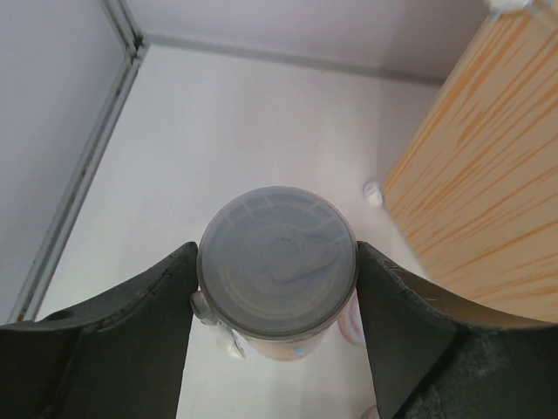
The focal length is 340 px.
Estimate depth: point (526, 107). I'd say 0.235m.
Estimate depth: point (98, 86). I'd say 0.561m.
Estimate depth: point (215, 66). I'd say 0.583m.
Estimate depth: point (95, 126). I'd say 0.557m.
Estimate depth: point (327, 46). I'd say 0.575m.
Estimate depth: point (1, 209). I'd say 0.415m.
